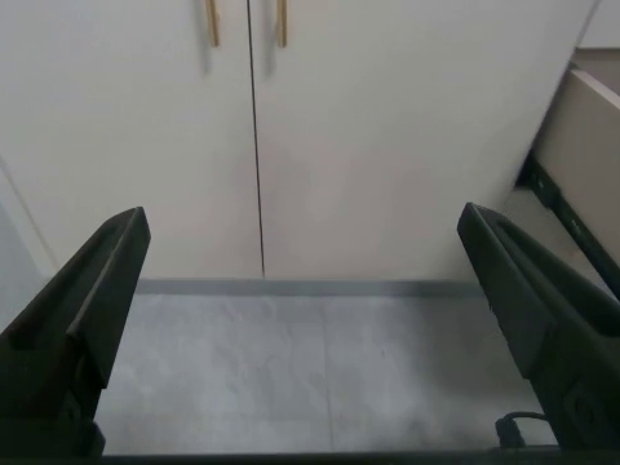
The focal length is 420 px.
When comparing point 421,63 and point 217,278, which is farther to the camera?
point 217,278

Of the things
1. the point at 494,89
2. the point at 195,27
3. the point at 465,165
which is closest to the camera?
the point at 195,27

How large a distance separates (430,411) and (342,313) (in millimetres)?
261

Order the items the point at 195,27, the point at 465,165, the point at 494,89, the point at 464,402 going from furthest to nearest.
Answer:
1. the point at 464,402
2. the point at 465,165
3. the point at 494,89
4. the point at 195,27

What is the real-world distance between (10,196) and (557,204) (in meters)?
0.850

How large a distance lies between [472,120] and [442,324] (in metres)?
0.465

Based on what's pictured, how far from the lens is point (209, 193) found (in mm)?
687

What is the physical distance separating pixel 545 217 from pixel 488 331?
285 mm

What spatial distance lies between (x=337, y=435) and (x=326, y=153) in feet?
1.583

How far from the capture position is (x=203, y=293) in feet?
3.118

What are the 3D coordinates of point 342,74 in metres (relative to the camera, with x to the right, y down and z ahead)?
(0.042, -0.210, 0.566)

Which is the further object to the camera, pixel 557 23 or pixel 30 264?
pixel 30 264

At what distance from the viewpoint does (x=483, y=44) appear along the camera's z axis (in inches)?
21.78

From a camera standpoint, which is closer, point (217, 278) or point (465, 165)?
point (465, 165)

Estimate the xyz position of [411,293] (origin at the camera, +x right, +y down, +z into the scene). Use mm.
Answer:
(225, 138, 968)

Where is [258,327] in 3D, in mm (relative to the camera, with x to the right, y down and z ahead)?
(-111, 204, 899)

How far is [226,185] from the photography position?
68.0cm

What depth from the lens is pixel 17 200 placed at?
666mm

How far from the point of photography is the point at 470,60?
565 mm

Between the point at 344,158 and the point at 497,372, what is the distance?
20.85 inches

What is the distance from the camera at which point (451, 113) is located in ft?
2.021

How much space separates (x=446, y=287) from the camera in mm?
958

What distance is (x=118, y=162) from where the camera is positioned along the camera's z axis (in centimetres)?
63.2
